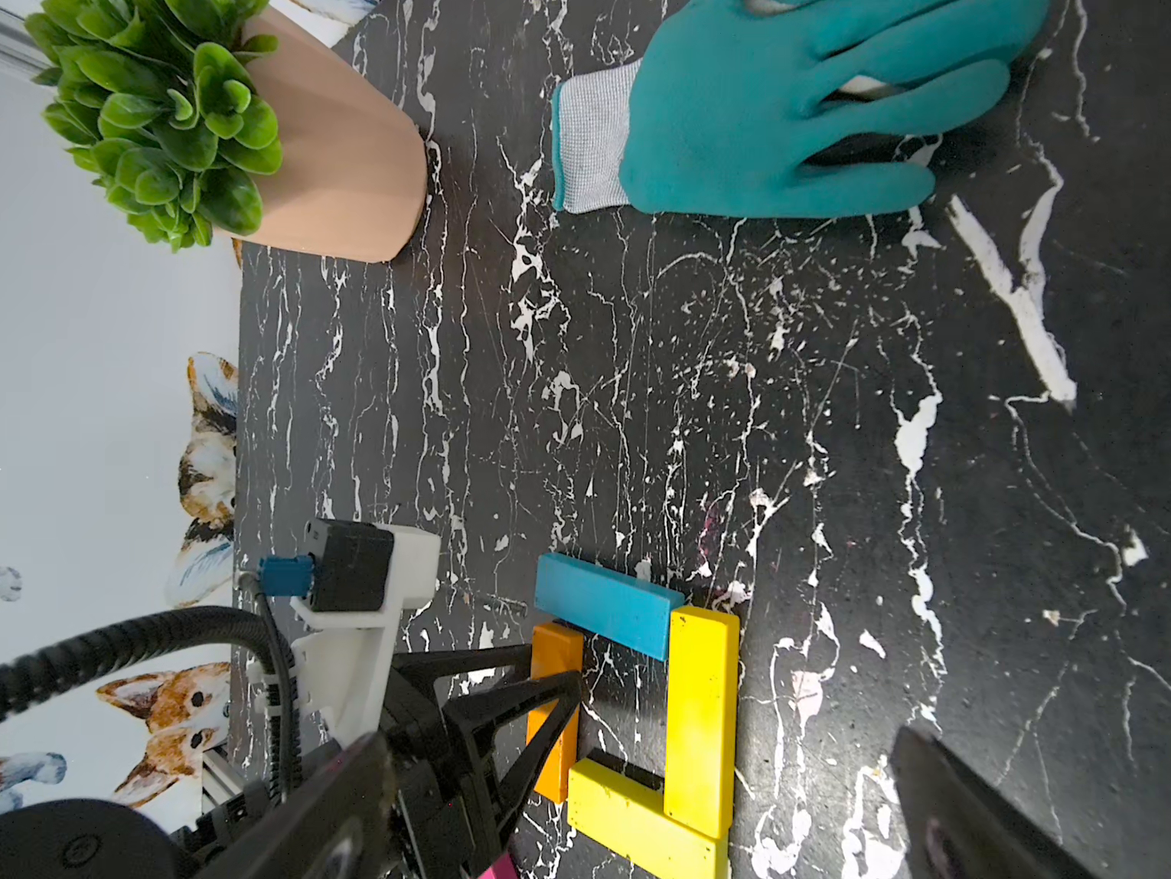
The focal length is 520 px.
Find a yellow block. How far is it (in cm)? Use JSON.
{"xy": [614, 812], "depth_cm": 26.4}
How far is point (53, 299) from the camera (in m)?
0.526
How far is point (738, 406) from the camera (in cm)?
24.5
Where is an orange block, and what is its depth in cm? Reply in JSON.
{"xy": [558, 642], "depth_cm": 28.7}
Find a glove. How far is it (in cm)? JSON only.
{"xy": [691, 132], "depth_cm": 23.5}
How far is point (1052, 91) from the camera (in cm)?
17.7
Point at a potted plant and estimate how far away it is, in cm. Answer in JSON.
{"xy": [226, 129], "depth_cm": 25.3}
